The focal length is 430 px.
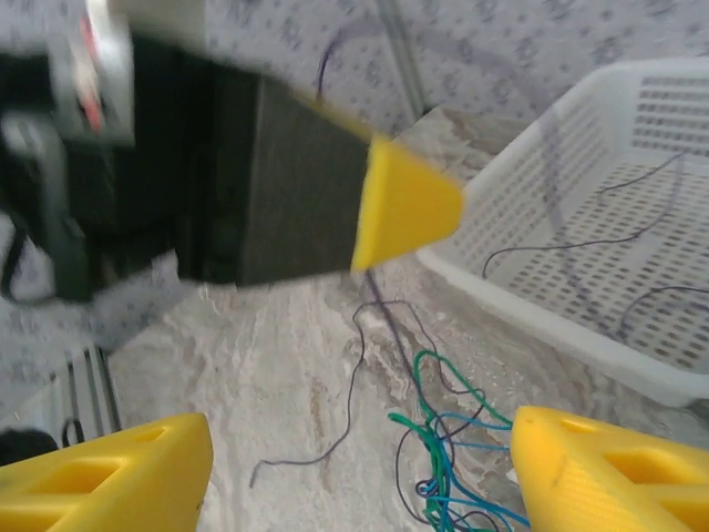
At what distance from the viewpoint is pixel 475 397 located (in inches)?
15.28

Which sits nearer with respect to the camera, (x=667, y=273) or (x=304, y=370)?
(x=667, y=273)

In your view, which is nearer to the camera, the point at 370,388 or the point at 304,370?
the point at 370,388

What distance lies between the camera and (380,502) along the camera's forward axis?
35.6 centimetres

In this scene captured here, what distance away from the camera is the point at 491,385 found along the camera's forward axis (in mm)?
391

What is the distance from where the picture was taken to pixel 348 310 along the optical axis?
0.53 m

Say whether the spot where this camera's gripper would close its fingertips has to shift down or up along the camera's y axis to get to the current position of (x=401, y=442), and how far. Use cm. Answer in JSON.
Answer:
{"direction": "down", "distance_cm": 12.2}

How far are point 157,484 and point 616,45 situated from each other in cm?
62.0

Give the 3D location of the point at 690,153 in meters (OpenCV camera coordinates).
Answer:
(0.362, -0.122, 0.464)

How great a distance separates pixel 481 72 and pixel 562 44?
15.4cm

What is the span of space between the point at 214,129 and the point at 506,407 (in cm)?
34.5

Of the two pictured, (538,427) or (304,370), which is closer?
(538,427)

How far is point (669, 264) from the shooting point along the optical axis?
39.7cm

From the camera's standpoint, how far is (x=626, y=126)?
0.50 metres

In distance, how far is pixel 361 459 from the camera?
1.277 feet

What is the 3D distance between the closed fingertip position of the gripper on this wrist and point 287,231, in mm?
54

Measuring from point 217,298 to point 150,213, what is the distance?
566 millimetres

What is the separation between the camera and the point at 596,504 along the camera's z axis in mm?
63

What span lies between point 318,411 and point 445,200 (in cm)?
36.4

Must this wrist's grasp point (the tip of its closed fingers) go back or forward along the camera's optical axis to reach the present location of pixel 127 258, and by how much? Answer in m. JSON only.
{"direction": "forward", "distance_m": 0.019}

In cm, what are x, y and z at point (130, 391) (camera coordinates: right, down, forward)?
(-30.3, 16.8, 57.6)

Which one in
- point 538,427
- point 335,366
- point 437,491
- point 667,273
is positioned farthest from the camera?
point 335,366

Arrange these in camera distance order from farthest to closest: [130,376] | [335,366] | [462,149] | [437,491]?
[462,149] → [130,376] → [335,366] → [437,491]

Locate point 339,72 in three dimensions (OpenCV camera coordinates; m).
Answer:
(-0.029, -0.337, 0.749)

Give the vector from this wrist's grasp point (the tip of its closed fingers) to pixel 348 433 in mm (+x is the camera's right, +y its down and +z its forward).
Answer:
(-8, 124, 318)

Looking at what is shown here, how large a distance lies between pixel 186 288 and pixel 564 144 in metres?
0.61

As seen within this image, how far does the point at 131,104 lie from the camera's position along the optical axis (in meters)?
0.09
